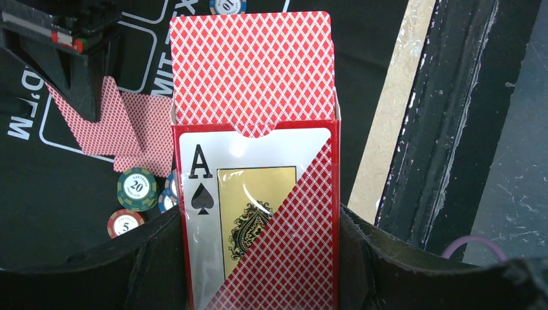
Tell me the width of the green chip in the real world. I need it in centimetres. 4.2
Tell me the distance from the viewpoint to the red cardboard card box. I need it in centimetres. 10.7
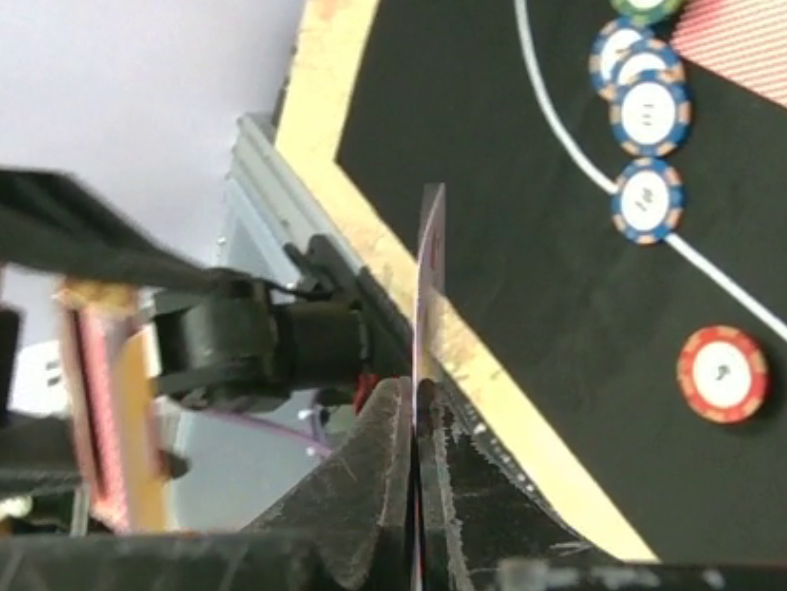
Tell me the width of the red chip at pixel (719, 360) in the real world. I need it in centimetres. 3.8
Tell me the distance from the viewpoint to the red chip at pixel (719, 360). I need it in centimetres. 34.2
